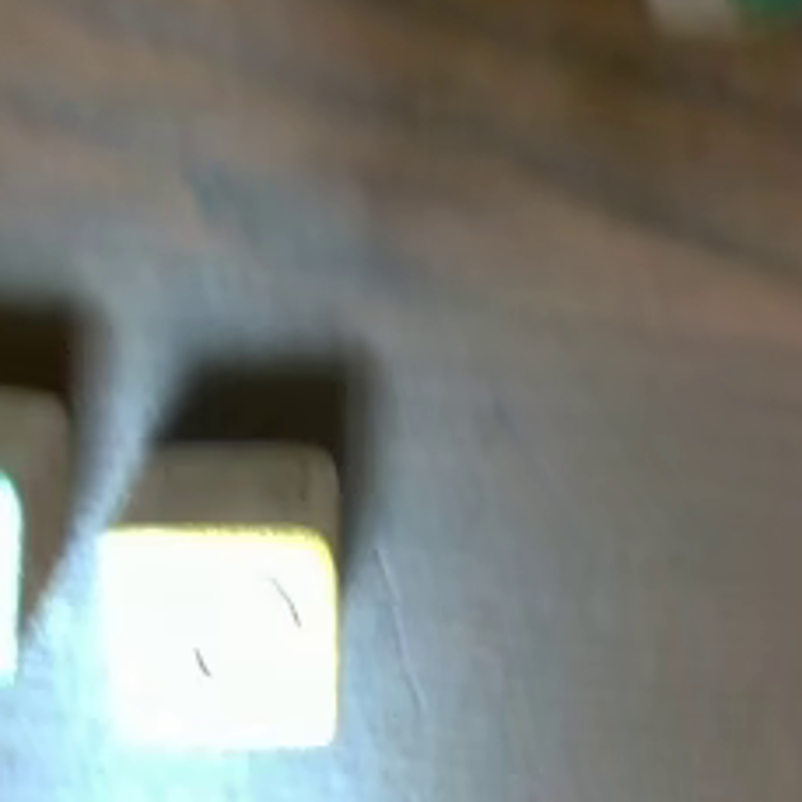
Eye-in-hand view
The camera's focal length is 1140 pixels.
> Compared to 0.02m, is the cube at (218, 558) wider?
yep
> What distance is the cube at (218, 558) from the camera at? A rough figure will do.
14cm
